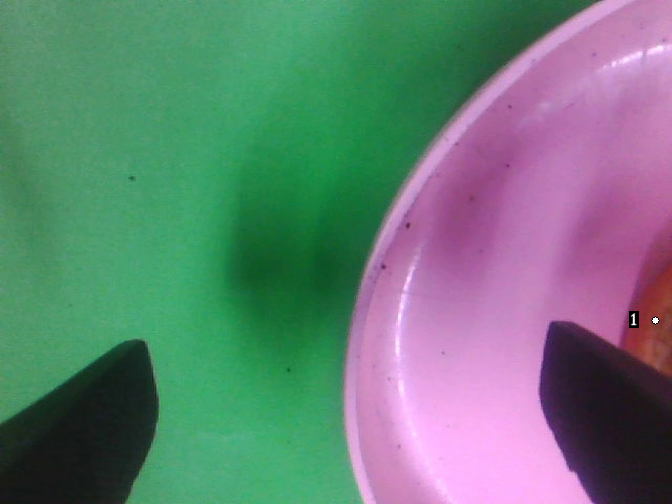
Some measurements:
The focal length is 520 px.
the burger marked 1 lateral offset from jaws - right by 3.7 inches
